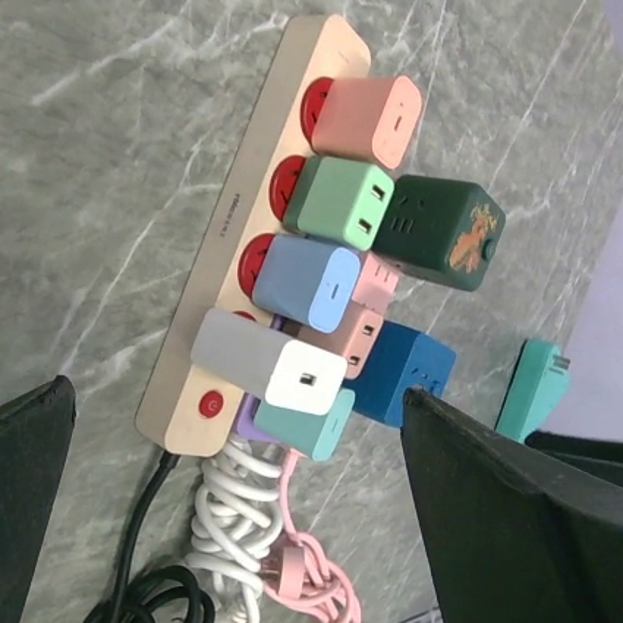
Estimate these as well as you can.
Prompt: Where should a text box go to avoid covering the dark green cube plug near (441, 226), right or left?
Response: Left.

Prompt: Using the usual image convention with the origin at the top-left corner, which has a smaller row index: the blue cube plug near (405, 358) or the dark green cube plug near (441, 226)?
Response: The dark green cube plug.

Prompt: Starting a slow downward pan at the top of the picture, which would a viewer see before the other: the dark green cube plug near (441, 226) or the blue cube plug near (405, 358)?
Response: The dark green cube plug.

